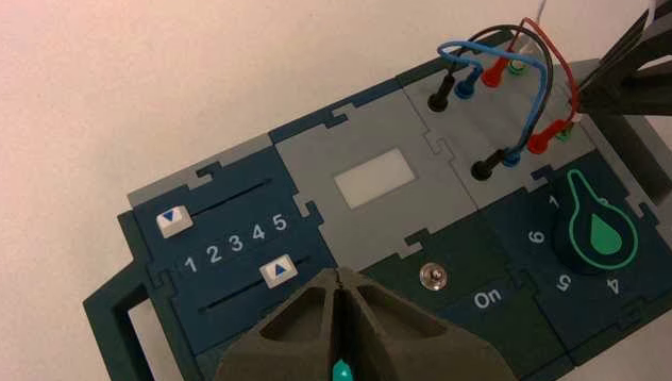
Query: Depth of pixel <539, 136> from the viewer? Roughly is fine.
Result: 0.32 m.
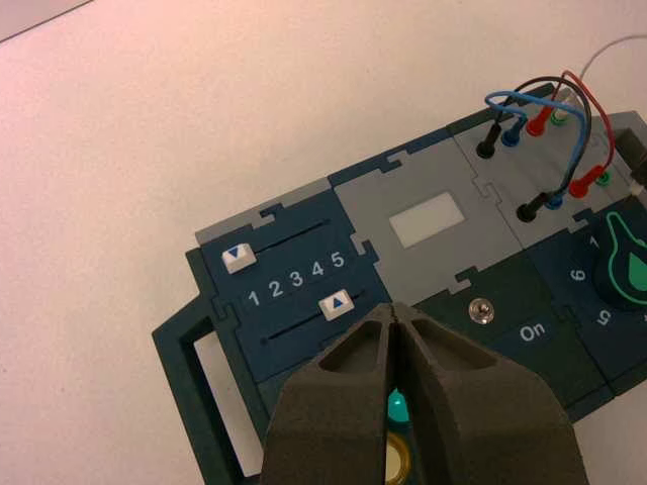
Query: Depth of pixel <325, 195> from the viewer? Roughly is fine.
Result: 0.31 m.
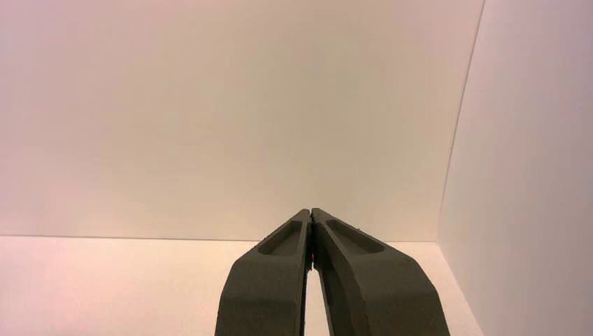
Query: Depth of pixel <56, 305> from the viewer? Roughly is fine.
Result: 0.55 m.
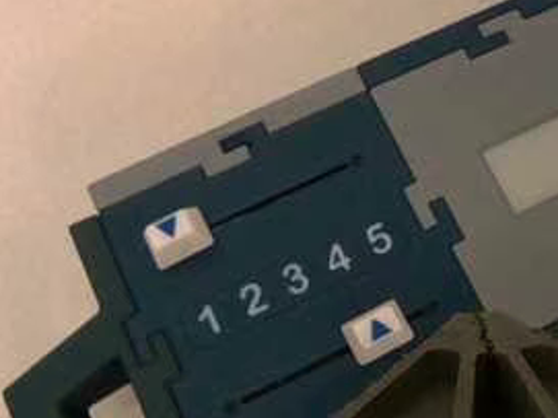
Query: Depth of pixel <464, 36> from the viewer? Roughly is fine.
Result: 0.31 m.
